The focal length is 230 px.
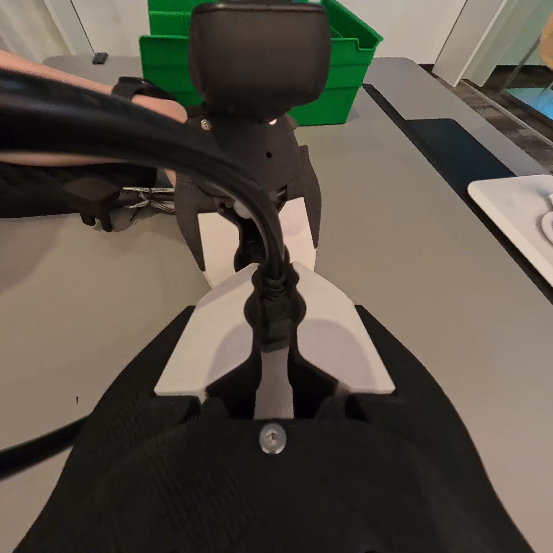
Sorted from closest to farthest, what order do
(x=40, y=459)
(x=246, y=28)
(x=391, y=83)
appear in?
(x=246, y=28) < (x=40, y=459) < (x=391, y=83)

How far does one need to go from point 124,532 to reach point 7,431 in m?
0.192

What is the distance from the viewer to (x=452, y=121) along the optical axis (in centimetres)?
40.4

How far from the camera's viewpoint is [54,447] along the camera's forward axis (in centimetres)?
14.9

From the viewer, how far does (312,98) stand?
0.081m

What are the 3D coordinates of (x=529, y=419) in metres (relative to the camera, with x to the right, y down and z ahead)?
(0.188, 0.106, 0.172)

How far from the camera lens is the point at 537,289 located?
23.3cm

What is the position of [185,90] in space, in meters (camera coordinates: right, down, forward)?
(-0.113, -0.229, 0.286)

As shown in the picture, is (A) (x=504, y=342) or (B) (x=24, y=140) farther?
(A) (x=504, y=342)

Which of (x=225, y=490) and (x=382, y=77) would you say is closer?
(x=225, y=490)

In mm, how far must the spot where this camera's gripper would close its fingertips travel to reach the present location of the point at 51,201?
249

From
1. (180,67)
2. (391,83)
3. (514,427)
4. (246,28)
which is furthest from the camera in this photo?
(391,83)

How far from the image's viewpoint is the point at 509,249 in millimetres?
260

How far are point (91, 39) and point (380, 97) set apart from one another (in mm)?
2714

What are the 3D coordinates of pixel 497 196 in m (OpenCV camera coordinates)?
(0.286, -0.104, 0.301)

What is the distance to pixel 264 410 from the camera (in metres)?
0.164

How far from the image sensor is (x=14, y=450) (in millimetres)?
144

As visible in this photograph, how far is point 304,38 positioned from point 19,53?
9.381ft

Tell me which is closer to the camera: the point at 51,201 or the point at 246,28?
the point at 246,28

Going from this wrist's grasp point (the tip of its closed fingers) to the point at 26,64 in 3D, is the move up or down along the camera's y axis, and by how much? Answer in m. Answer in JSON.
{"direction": "up", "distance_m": 0.177}

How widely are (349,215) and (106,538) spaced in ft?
0.923

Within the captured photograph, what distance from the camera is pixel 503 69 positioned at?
267.7 centimetres

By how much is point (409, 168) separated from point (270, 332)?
31.2 centimetres

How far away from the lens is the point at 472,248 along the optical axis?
25.6 centimetres

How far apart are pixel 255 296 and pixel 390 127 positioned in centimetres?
42.4

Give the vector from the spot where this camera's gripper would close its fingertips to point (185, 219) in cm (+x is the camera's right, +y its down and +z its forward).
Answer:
(-5.9, -3.1, 0.7)

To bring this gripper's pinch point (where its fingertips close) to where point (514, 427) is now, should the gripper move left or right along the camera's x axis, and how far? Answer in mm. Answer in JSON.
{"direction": "right", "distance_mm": 175}
